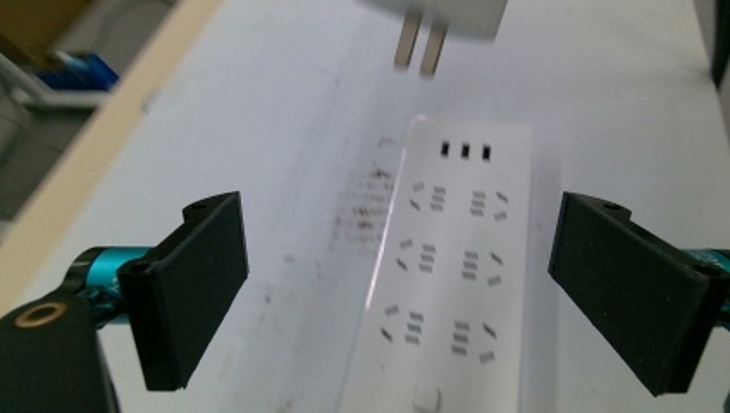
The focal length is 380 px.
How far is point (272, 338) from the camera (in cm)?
24.7
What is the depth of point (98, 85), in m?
1.46
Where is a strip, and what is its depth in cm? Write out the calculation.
Pixel: (446, 265)
Edge pixels: (377, 263), (523, 272)
Size in pixels = √((523 - 377)² + (272 - 263)²) = 146 px
Real size ≈ 8.5 cm
Depth = focal length × real size / size in pixels = 380 × 8.5 / 146 = 22.1 cm
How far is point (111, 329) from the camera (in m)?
0.27
